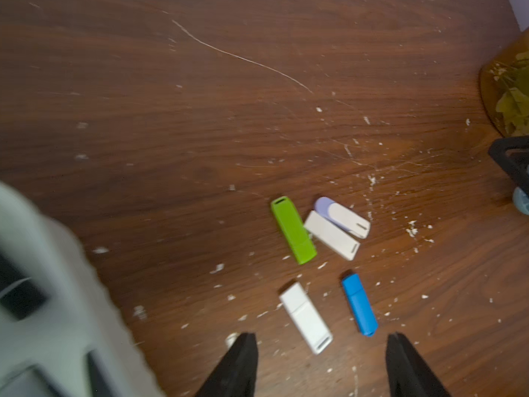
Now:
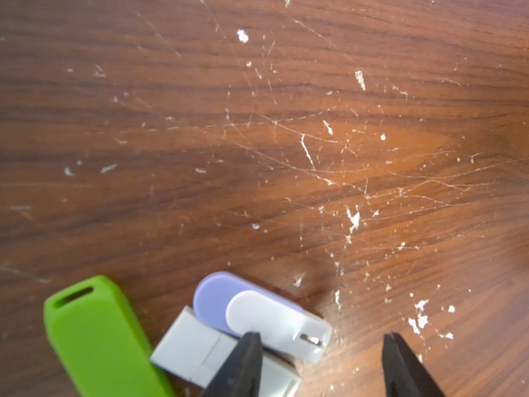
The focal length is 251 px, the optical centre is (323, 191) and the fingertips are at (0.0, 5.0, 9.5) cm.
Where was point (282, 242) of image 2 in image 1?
[343, 189]
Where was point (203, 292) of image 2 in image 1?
[319, 203]
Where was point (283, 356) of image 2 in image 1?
[350, 233]
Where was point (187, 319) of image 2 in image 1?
[314, 213]
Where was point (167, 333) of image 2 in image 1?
[307, 218]
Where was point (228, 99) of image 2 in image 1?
[316, 133]
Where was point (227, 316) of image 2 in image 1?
[329, 213]
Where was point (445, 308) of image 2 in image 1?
[426, 226]
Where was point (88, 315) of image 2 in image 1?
[284, 208]
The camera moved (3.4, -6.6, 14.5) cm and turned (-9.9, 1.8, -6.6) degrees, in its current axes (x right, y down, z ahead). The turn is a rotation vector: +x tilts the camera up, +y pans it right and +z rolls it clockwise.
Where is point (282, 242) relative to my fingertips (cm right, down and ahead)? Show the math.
In image 1: (343, 189)
Lens distortion: small
Without the rotation = (343, 189) rotated by (9.9, -1.8, 6.6) degrees = (338, 147)
Parallax in y = 147 - 242 = -95 px
Pixels from centre = 147 - 191 = -44 px
Depth = (focal length · move down - pixels from centre · move ahead) / parallax = (251 · (-6.6) - (-44) · 14.5) / (-95) = (-1656.6 - (-638)) / (-95) = -1018.6 / (-95) = 10.7 cm
Right of the camera ≈ -1.8 cm
Down from the camera ≈ 2.0 cm
Offset = (right, down, depth) - fingertips = (-1.8, 2.0, 10.7) - (0.0, 5.0, 9.5) = (-1.8, -3.0, 1.2) cm
Would closing now pinch that exact spot? no
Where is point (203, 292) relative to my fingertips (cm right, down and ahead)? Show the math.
In image 1: (319, 203)
Lens distortion: small
Without the rotation = (319, 203) rotated by (9.9, -1.8, 6.6) degrees = (312, 159)
Parallax in y = 159 - 292 = -133 px
Pixels from centre = 159 - 191 = -32 px
Depth = (focal length · move down - pixels from centre · move ahead) / parallax = (251 · (-6.6) - (-32) · 14.5) / (-133) = (-1656.6 - (-464)) / (-133) = -1192.6 / (-133) = 9.0 cm
Right of the camera ≈ -4.3 cm
Down from the camera ≈ 3.4 cm
Offset = (right, down, depth) - fingertips = (-4.3, 3.4, 9.0) - (0.0, 5.0, 9.5) = (-4.3, -1.6, -0.5) cm
Would closing now pinch that exact spot? maybe
